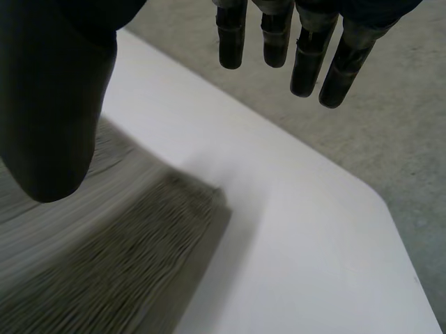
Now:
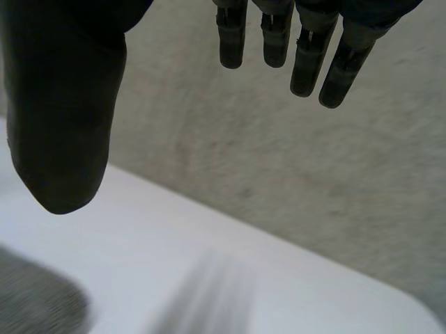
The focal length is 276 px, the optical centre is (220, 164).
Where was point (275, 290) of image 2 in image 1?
[215, 141]
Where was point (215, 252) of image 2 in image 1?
[156, 92]
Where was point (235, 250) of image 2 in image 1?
[183, 98]
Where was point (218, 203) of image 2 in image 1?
[183, 55]
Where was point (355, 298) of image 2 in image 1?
[309, 174]
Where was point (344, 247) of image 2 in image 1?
[316, 127]
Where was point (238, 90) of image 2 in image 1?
out of view
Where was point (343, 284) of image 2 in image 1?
[301, 161]
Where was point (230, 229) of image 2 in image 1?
[187, 81]
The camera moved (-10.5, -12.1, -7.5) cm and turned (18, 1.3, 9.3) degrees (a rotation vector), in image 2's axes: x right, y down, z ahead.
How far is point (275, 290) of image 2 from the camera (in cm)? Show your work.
Same point in image 1: (215, 141)
Lens distortion: small
Without the rotation = (215, 141) rotated by (-18, -1.3, -9.3) degrees = (212, 230)
Disparity in x = 212 - 275 = -63 px
Pixels from centre = 212 - 220 = -8 px
Depth = (focal length * move right - pixels from centre * move ahead) / disparity = (276 * (-10.5) - (-8) * (-7.5)) / (-63) = (-2898 - 60) / (-63) = -2958 / (-63) = 47.0 cm
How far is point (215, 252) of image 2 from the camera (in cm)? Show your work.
Same point in image 1: (156, 92)
Lens distortion: small
Without the rotation = (156, 92) rotated by (-18, -1.3, -9.3) degrees = (147, 191)
Disparity in x = 147 - 215 = -68 px
Pixels from centre = 147 - 220 = -73 px
Depth = (focal length * move right - pixels from centre * move ahead) / disparity = (276 * (-10.5) - (-73) * (-7.5)) / (-68) = (-2898 - 547.5) / (-68) = -3445.5 / (-68) = 50.7 cm
